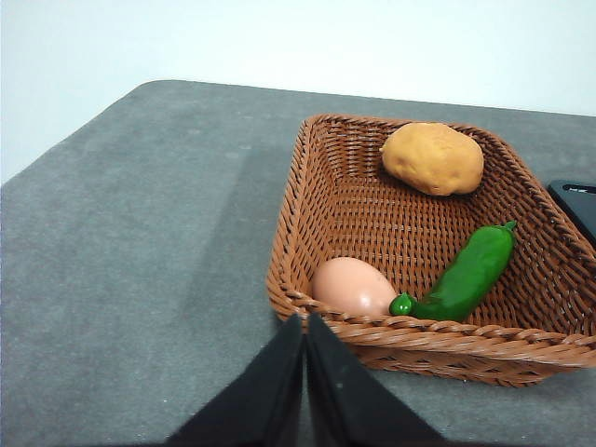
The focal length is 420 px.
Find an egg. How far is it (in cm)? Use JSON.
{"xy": [348, 284], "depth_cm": 25.5}
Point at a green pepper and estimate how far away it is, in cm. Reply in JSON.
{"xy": [479, 264], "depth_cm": 28.8}
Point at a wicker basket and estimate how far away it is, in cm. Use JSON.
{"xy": [531, 331], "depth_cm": 20.4}
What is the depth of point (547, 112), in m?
0.735
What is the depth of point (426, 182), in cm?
38.7
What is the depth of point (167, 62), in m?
0.704
